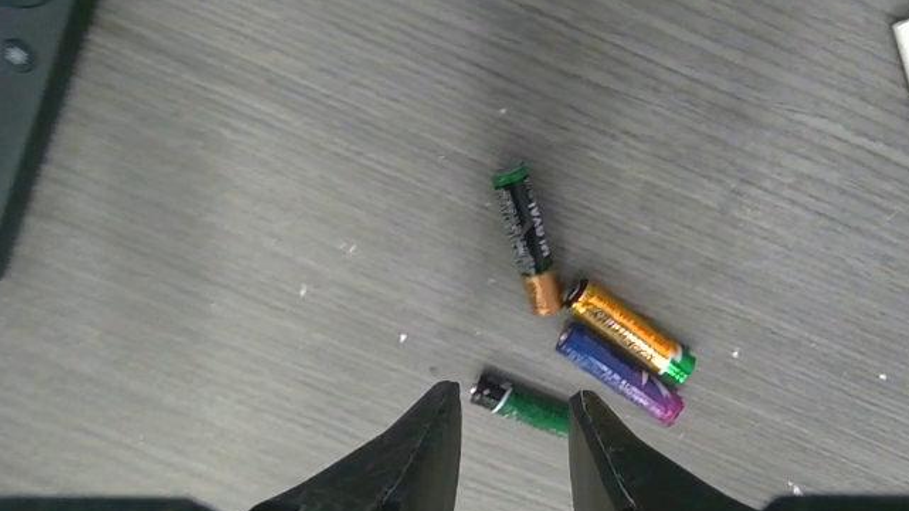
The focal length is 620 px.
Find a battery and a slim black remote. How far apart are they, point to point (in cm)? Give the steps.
Battery: pixel (511, 180), depth ≈ 16.2 cm
Slim black remote: pixel (2, 31), depth ≈ 15.4 cm
Difference across the image ≈ 13.4 cm
Depth difference = 16.2 - 15.4 = 0.8 cm
Total distance = √(difference across the image² + depth difference²) = √(13.4² + 0.8²) = 13.4 cm
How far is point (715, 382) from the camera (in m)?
0.19
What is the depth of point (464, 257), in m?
0.18
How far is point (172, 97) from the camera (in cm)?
17.0
